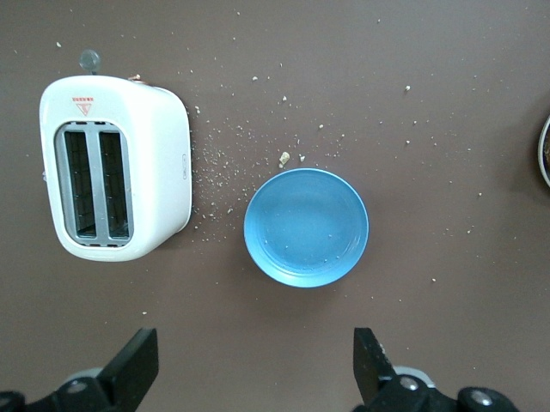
To get my fingers lined up with the blue plate at x=306, y=221, which way and how far do I move sideways (inches)? Return JSON. Positive means right.
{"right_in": 2.2}
Does the white toaster at x=115, y=133 lie closer than 30 in to the tips of the claw? Return JSON.
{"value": true}
How far is the blue plate at x=306, y=221 beyond where the jaws currently end, along the gripper axis (inches)? Return JSON.
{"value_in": 15.0}
The blue plate at x=306, y=221: how far above or below the gripper axis, as the wrist camera sees it (inches)? Return JSON. Use signs: + is up.
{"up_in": 0.4}
